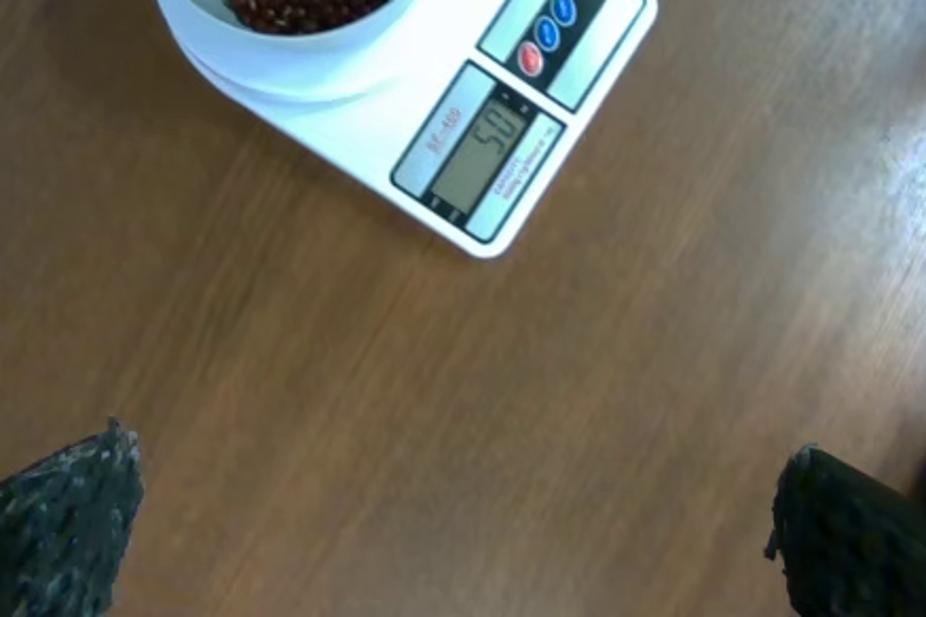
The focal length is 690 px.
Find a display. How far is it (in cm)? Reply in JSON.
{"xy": [489, 142], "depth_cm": 31.5}
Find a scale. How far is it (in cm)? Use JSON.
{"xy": [478, 85], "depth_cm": 31.6}
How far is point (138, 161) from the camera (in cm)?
33.6
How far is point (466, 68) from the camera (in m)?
0.315
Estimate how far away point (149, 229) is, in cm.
33.2
